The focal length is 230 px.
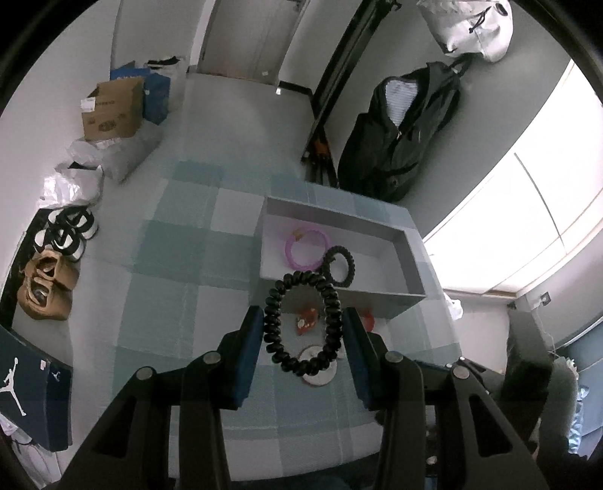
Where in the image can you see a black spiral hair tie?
[303,324]

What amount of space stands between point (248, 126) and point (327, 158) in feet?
1.790

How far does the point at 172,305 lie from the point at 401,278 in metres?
0.259

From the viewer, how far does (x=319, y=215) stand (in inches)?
10.02

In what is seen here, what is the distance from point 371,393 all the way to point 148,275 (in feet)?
0.723

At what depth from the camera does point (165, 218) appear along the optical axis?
0.238 m

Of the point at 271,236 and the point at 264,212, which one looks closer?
the point at 264,212

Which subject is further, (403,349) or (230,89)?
(230,89)

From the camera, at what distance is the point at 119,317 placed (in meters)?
0.161

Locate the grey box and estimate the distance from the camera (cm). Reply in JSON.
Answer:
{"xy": [411, 260], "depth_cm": 25.8}

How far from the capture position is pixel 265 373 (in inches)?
7.46

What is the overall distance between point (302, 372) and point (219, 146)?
1.178m

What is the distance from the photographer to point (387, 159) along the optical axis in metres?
0.519

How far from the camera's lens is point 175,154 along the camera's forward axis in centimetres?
89.4

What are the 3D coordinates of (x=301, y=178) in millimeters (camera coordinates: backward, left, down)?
(-1079, -3, -377)

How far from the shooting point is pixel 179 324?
18.5 cm

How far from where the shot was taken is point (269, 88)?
180.5 centimetres

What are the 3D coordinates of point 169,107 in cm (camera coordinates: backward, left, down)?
(-103.6, 80.4, -91.2)

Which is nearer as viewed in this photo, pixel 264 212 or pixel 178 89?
pixel 264 212
